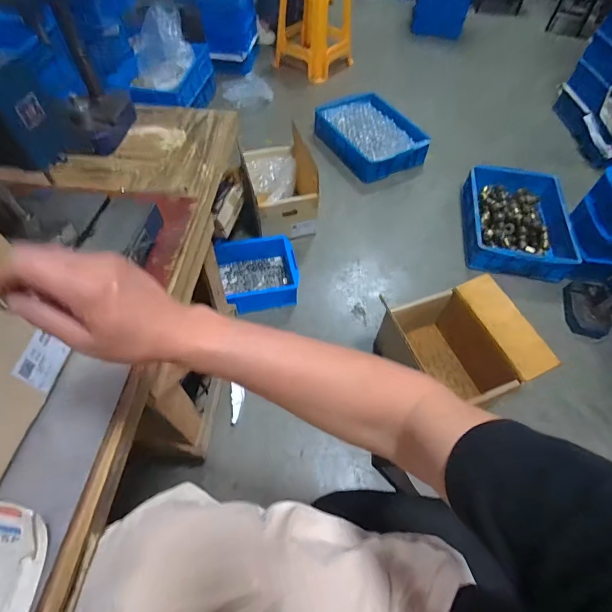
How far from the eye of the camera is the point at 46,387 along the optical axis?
1.471ft

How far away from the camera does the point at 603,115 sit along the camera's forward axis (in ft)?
5.324

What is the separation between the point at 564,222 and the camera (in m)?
1.442

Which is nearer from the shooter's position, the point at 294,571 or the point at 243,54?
the point at 294,571

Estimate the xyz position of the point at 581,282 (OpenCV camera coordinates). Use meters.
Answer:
(0.967, -0.084, 1.264)

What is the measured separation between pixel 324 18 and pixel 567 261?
5.574ft

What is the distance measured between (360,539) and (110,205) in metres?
0.630

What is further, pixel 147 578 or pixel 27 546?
pixel 27 546

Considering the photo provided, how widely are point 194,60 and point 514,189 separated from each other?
5.111 ft

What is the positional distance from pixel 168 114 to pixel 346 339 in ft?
2.708

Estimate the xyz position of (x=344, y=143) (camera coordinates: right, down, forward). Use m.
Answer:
(0.175, -0.732, 1.620)

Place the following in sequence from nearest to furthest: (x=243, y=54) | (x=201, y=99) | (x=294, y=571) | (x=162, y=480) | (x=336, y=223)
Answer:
(x=294, y=571), (x=162, y=480), (x=336, y=223), (x=201, y=99), (x=243, y=54)

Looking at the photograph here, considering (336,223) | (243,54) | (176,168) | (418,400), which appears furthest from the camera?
(243,54)

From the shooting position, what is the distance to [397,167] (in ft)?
5.168

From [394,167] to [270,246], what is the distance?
0.678 meters

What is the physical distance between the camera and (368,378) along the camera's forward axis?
319mm

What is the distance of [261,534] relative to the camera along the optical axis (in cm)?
36.4

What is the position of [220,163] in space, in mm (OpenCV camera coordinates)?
(-187, -313, 789)

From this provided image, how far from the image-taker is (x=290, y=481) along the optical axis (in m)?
0.967

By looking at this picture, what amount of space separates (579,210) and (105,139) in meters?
1.548

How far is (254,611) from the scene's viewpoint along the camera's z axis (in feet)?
1.046

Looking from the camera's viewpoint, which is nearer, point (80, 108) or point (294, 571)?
point (294, 571)

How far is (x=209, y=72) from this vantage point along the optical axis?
73.13 inches
